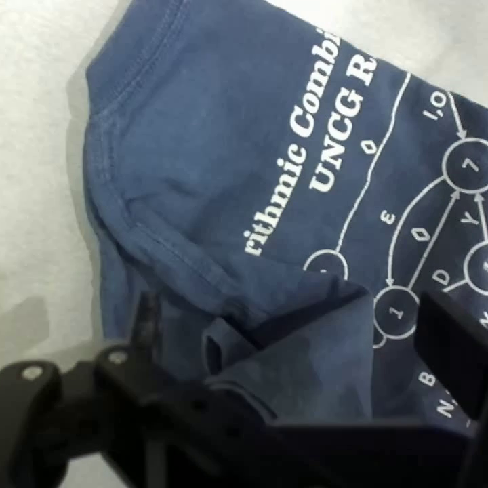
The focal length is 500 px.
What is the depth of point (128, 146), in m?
0.222
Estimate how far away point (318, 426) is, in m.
0.098
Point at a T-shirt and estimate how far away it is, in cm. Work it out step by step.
Pixel: (312, 188)
Opposite edges: (253, 404), (411, 75)
Apparent span = sqrt((411 - 253)**2 + (404 - 75)**2) = 365 px
Real span ~ 17.7 cm
Distance from the camera = focal length * real span / apparent span = 500 * 17.7 / 365 = 24.2 cm
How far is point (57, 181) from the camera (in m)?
0.236
